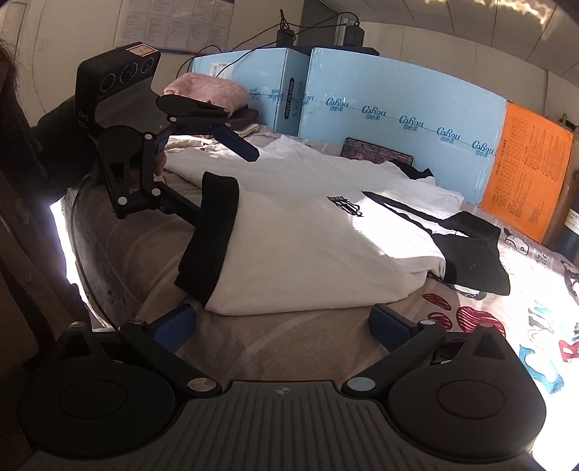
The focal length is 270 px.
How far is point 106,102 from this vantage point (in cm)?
17.8

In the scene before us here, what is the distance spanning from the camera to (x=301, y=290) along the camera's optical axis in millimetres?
157

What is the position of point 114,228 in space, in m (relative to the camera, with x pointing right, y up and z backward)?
(-0.156, 0.013, -0.221)

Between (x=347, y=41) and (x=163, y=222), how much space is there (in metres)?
0.650

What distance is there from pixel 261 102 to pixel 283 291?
2.189 ft

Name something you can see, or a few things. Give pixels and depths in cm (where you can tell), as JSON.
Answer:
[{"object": "sweatshirt", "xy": [308, 246], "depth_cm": 18.8}, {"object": "pink folded garment", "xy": [210, 91], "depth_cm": 56.9}, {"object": "beige cover", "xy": [253, 348], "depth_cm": 12.8}, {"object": "hem band", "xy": [210, 236]}]

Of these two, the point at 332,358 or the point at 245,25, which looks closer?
the point at 332,358

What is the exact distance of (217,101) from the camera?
54.0 centimetres

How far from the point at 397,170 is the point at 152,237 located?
18.36 inches

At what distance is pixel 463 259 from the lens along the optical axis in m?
0.217

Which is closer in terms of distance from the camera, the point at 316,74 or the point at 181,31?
the point at 316,74

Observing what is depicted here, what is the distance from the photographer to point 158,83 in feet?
6.248

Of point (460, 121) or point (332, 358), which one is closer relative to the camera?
point (332, 358)

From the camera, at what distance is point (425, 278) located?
0.653 ft

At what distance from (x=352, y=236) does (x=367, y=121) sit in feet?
1.455

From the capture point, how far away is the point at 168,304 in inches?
6.05

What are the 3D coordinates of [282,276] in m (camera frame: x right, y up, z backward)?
(0.002, -0.021, -0.163)

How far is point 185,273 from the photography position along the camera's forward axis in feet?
0.516
